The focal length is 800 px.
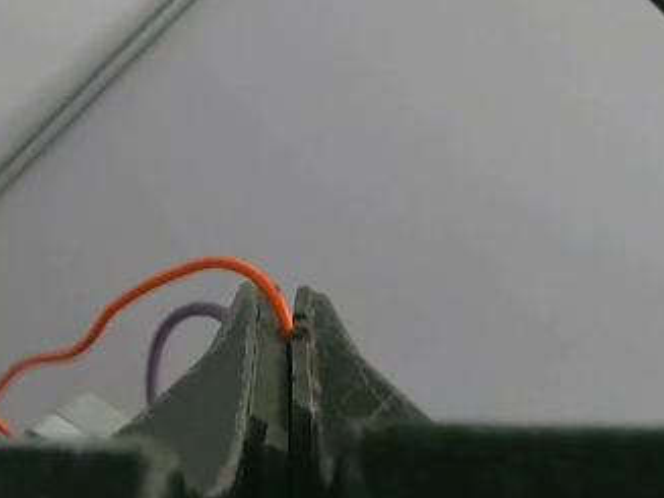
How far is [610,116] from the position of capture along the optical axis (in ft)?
2.862

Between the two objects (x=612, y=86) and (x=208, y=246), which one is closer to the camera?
(x=612, y=86)

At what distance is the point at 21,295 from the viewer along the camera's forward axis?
1.045m

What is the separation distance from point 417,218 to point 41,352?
0.519m

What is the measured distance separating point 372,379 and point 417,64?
86.4 cm

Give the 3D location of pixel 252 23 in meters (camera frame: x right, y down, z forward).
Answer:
(-0.099, -0.280, 0.972)

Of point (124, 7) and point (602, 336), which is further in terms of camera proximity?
point (124, 7)

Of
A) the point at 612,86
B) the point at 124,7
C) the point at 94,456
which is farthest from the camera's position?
the point at 124,7

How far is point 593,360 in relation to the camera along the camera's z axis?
879 mm

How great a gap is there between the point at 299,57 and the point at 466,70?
201mm

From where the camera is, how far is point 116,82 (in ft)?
3.330

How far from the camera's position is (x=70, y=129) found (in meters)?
1.030

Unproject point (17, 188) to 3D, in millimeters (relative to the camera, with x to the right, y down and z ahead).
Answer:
(-422, -82, 1048)

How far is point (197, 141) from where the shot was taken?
988 millimetres

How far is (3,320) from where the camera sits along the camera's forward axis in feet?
3.446

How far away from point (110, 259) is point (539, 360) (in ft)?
1.759

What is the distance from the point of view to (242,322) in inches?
4.62

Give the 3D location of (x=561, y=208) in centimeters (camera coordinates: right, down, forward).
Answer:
(25.2, -4.6, 88.5)

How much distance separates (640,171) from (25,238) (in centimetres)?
76.5

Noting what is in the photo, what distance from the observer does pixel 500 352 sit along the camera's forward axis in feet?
2.961

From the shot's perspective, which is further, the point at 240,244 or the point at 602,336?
the point at 240,244

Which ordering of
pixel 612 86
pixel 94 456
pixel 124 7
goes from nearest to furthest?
pixel 94 456 < pixel 612 86 < pixel 124 7

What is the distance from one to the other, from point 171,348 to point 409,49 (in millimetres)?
463
